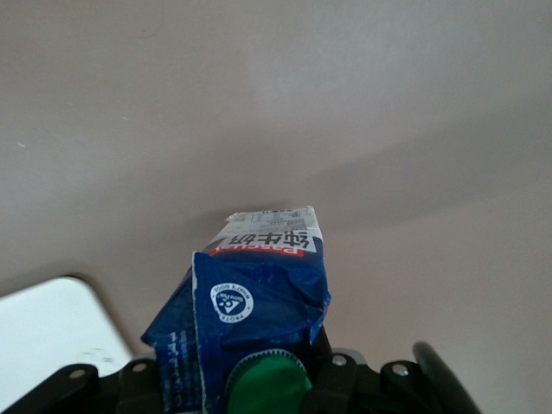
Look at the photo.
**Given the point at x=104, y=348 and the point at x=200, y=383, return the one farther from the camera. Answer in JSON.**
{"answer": "point at x=104, y=348"}

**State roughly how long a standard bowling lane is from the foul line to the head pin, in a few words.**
About 60 feet (18 meters)

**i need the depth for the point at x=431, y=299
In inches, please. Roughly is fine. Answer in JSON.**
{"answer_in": 17}

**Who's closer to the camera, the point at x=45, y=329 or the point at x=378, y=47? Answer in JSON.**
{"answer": "point at x=378, y=47"}

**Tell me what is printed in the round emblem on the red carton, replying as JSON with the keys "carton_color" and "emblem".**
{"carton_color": "blue, not red", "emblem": "a white ring with a triangle in the middle"}

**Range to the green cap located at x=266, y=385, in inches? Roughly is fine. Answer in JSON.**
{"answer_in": 4}

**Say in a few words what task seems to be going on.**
Gripping a blue drink carton

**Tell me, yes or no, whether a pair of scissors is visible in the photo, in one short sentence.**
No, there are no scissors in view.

